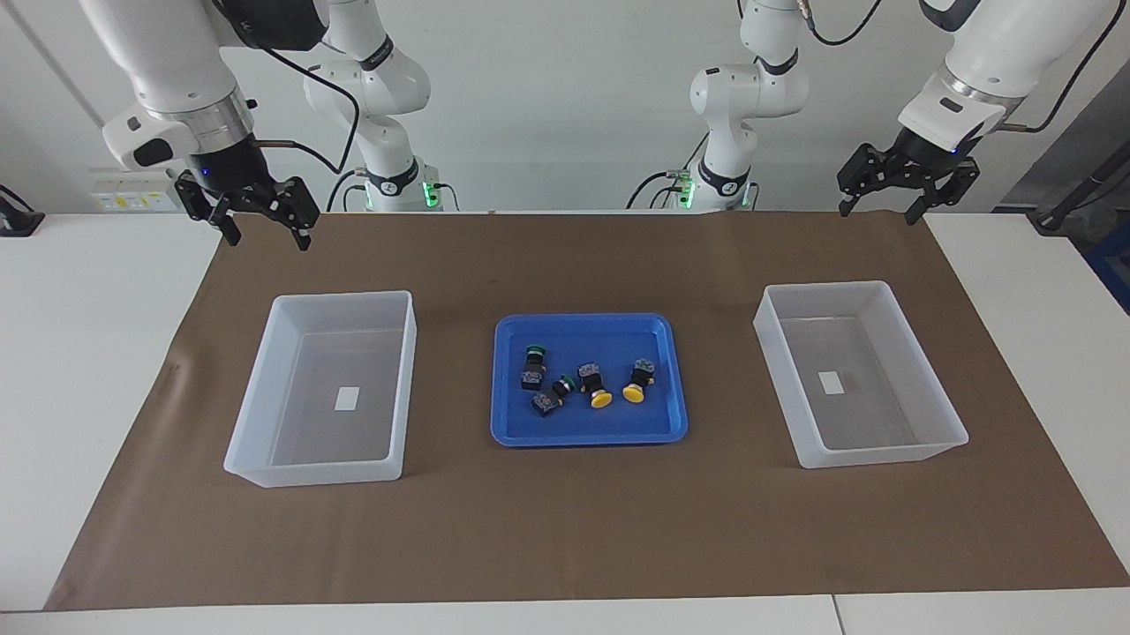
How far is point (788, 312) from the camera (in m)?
1.07
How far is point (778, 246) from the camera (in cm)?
119.0
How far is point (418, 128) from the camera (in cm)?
176.6
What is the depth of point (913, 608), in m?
0.79
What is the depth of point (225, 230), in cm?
67.8
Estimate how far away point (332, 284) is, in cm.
110.9
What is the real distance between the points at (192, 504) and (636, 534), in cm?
69.2
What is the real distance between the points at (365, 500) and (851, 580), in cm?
74.8
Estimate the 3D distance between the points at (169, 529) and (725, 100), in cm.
124.9
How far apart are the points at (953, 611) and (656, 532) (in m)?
0.44
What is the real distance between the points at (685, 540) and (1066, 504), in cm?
63.9
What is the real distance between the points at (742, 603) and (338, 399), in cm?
72.8
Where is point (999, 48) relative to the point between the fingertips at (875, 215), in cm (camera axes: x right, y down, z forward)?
-1.4, -11.4, -22.9
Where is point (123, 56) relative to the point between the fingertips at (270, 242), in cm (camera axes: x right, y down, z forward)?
0.4, -12.8, -24.0
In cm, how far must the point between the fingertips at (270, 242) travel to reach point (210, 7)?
27.9
